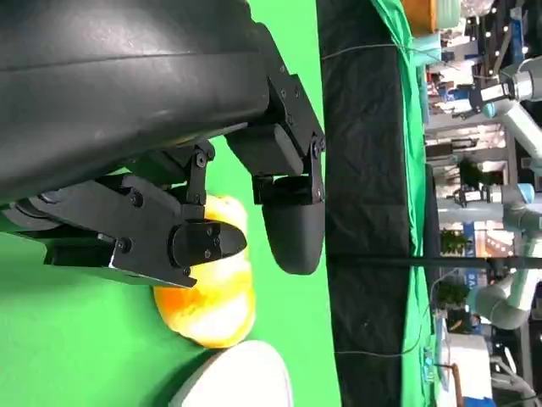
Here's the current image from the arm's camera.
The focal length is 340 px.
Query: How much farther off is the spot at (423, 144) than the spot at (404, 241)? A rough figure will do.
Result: About 12 cm.
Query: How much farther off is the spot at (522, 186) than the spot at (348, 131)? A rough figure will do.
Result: About 39 cm.
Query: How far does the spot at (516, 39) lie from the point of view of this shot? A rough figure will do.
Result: About 427 cm.
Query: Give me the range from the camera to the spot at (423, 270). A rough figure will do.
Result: That's 91 cm.
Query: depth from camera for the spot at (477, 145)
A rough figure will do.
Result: It's roughly 446 cm from the lens.
